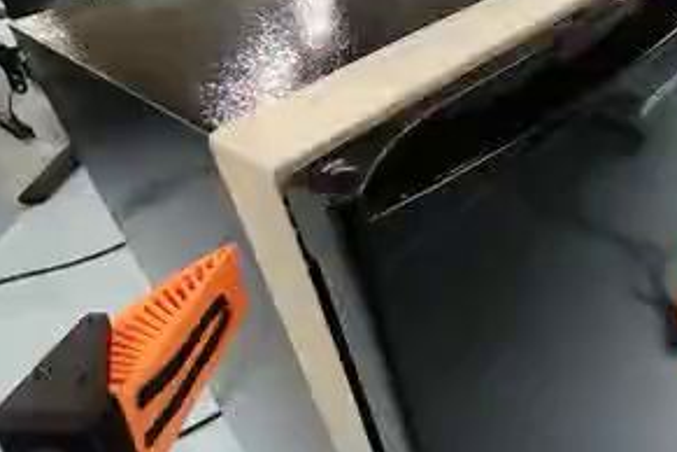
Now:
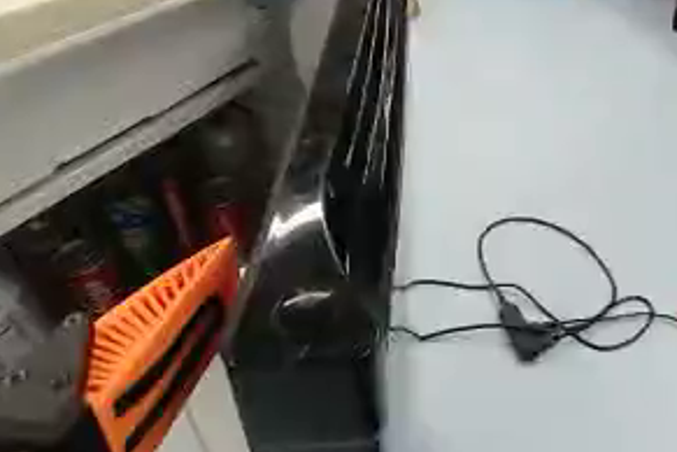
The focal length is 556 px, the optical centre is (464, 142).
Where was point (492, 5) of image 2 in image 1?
out of view
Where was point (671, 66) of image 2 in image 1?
out of view
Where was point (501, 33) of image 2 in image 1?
out of view
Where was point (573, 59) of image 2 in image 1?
out of view
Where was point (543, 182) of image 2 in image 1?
out of view
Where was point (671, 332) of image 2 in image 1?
out of view
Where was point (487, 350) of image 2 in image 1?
out of view
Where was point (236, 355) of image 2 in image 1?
moved
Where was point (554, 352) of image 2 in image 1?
out of view
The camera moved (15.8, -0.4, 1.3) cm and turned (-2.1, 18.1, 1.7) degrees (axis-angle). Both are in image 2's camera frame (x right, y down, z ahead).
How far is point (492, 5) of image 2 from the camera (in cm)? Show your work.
Same point in image 1: out of view, so can't triangulate
Estimated depth ≈ 254.8 cm
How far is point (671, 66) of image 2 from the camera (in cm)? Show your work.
Same point in image 1: out of view, so can't triangulate
Estimated depth ≈ 208.5 cm
